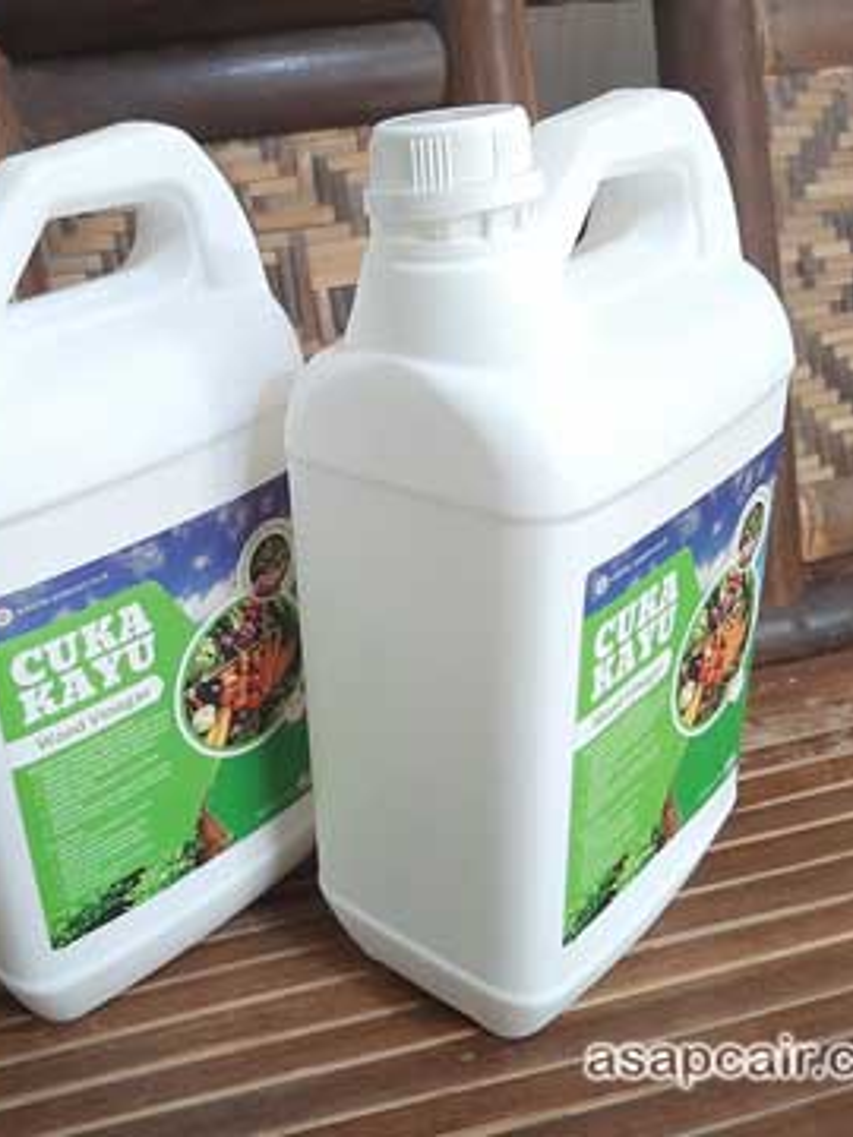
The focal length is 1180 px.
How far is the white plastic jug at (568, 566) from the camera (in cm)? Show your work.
Edges: (625, 90), (499, 1037)
Actual size ≈ 35.8 cm
Size in pixels = √((625 - 499)² + (1037 - 90)²) = 955 px
Distance = focal length · actual size / size in pixels = 1180 · 35.8 / 955 = 44.2 cm
